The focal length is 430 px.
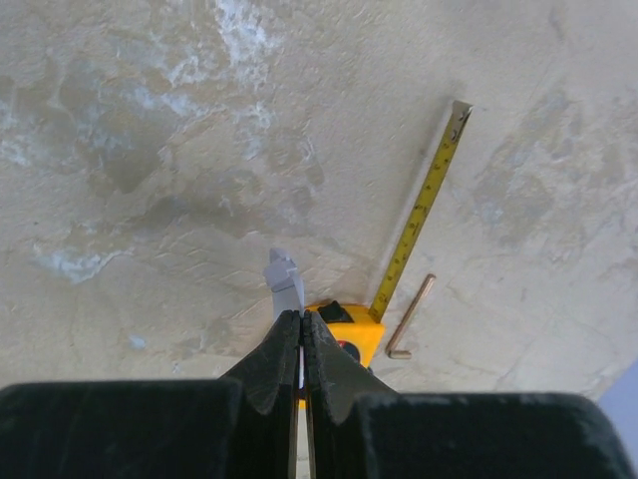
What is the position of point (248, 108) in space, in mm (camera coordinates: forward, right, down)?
(155, -25, -47)

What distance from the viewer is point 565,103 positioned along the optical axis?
0.732ft

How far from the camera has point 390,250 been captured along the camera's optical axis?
224 mm

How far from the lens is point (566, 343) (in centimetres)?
37.7

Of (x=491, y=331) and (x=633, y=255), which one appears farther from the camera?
(x=633, y=255)

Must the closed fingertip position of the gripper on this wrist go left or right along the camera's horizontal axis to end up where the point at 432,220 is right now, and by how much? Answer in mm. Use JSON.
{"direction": "right", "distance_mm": 64}

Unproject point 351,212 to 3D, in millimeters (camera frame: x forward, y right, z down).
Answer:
(199, 15, -12)

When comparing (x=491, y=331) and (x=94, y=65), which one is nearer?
(x=94, y=65)

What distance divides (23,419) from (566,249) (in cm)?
32.7

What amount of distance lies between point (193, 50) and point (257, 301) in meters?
0.112

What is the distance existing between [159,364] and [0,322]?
6.6cm

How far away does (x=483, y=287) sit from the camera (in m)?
0.278

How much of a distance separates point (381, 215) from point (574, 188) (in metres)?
0.138

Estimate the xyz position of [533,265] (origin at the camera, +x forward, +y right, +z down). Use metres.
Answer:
(0.290, 0.143, 0.018)

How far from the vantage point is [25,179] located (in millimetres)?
135

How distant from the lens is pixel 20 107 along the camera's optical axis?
0.411ft

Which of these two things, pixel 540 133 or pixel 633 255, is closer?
pixel 540 133

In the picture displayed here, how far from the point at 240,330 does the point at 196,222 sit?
65 mm

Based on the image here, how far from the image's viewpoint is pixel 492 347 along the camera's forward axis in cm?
32.5

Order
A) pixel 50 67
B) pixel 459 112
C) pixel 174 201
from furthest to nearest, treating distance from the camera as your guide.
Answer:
pixel 459 112, pixel 174 201, pixel 50 67

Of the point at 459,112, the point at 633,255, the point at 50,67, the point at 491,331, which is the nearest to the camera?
the point at 50,67

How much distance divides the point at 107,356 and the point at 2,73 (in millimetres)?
116

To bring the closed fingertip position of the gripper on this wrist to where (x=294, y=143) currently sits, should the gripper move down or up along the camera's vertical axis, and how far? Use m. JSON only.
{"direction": "up", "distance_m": 0.066}

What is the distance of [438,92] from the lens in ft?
0.611

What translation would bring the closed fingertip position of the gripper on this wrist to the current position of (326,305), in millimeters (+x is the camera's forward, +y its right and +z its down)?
(74, 9, 6)

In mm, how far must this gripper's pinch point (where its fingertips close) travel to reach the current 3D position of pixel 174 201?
66

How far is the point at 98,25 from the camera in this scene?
0.124 m
